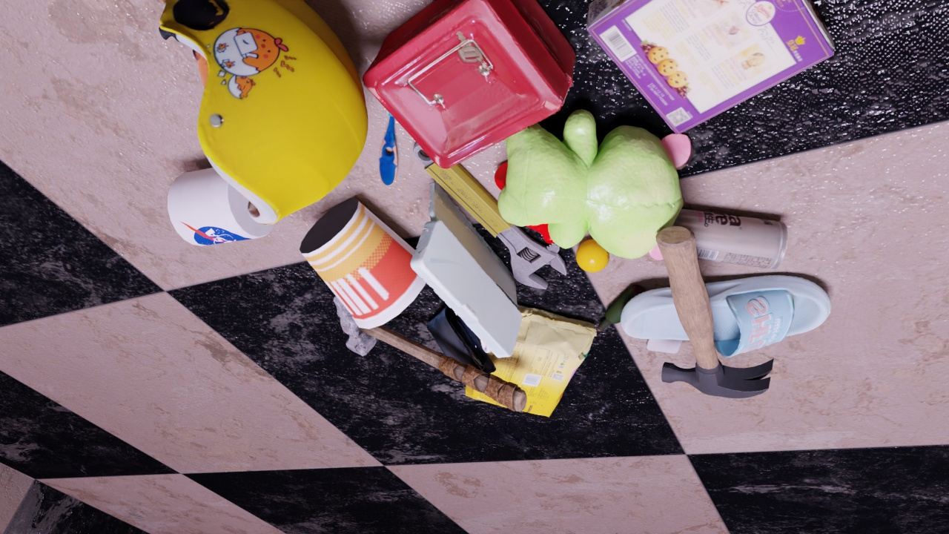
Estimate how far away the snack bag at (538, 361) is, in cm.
101.8
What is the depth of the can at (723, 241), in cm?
75.0
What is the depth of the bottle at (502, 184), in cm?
77.4
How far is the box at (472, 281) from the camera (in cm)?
80.5
